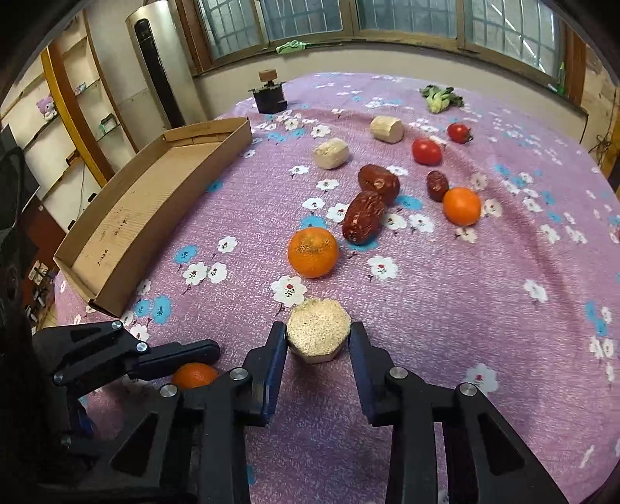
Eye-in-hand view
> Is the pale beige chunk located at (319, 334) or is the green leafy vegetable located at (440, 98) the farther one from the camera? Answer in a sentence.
Of the two, the pale beige chunk located at (319, 334) and the green leafy vegetable located at (440, 98), the farther is the green leafy vegetable.
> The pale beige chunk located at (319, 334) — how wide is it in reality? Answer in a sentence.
The pale beige chunk located at (319, 334) measures 3.0cm across.
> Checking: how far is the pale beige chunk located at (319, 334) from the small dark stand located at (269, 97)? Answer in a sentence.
Between the pale beige chunk located at (319, 334) and the small dark stand located at (269, 97), the distance is 43.1cm.
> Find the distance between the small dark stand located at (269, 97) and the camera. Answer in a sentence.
The small dark stand located at (269, 97) sits 35.4cm from the camera.
